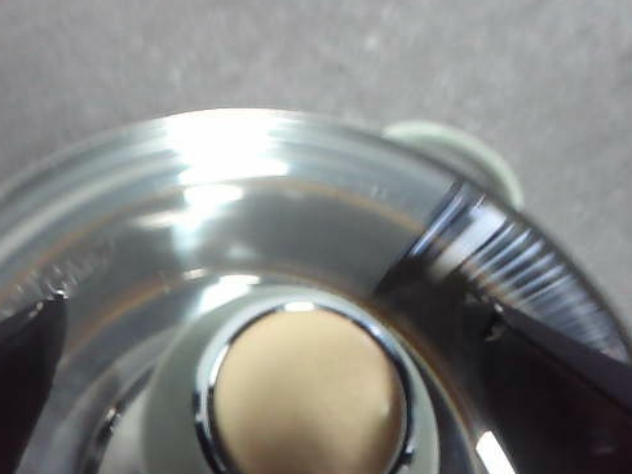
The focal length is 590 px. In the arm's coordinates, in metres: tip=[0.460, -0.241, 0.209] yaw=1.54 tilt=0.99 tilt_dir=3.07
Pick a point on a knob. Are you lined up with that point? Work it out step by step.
Knob: pixel (306, 398)
Spot straight below the gripper: (265, 310)
Offset right in the picture ≈ 0.009 m
Offset up in the picture ≈ -0.020 m
Picture right, in the arm's axes = (cos(yaw), sin(yaw)) = (cos(1.54), sin(1.54)) = (0.031, 1.000)
Picture up, in the arm's axes = (-sin(yaw), cos(yaw)) = (-1.000, 0.031)
Move = offset right · picture right + offset up · picture up = 0.009 · (0.031, 1.000) + (-0.020) · (-1.000, 0.031) = (0.020, 0.008) m
Goal = tip + move = (0.460, -0.241) + (0.020, 0.008) = (0.480, -0.233) m
Length of the move = √(0.020² + 0.008²) = 0.022 m
Lined up (within 0.02 m)? 0.022 ≥ 0.02, so no
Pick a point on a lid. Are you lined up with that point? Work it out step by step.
Lid: pixel (230, 178)
Spot straight below the gripper: (265, 310)
Offset right in the picture ≈ -0.009 m
Offset up in the picture ≈ 0.079 m
Picture right, in the arm's axes = (cos(yaw), sin(yaw)) = (cos(1.54), sin(1.54)) = (0.031, 1.000)
Picture up, in the arm's axes = (-sin(yaw), cos(yaw)) = (-1.000, 0.031)
Move = offset right · picture right + offset up · picture up = -0.009 · (0.031, 1.000) + 0.079 · (-1.000, 0.031) = (-0.079, -0.007) m
Goal = tip + move = (0.460, -0.241) + (-0.079, -0.007) = (0.381, -0.248) m
Length of the move = √((-0.079)² + (-0.007)²) = 0.079 m
Lined up (within 0.02 m)? 0.079 ≥ 0.02, so no
